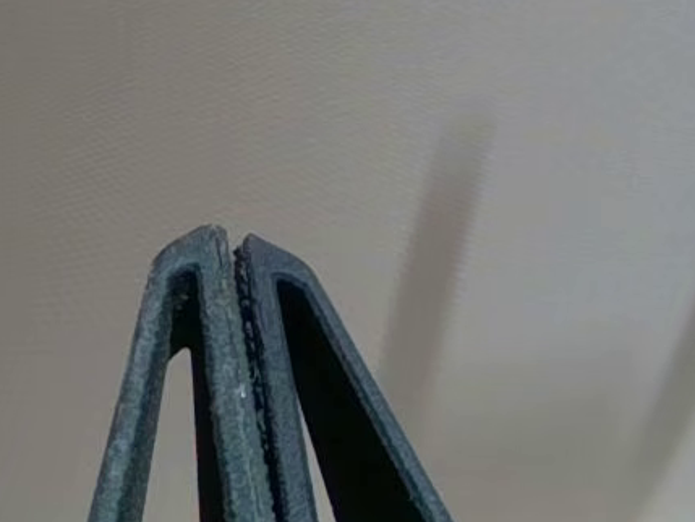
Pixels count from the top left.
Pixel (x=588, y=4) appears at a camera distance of 48.7 centimeters.
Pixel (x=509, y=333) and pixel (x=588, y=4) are 19.0 centimeters apart.
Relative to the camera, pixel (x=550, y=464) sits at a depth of 68.7 centimeters.
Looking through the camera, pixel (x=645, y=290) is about 61.0 centimeters away.
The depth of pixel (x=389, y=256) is 54.4 centimeters.
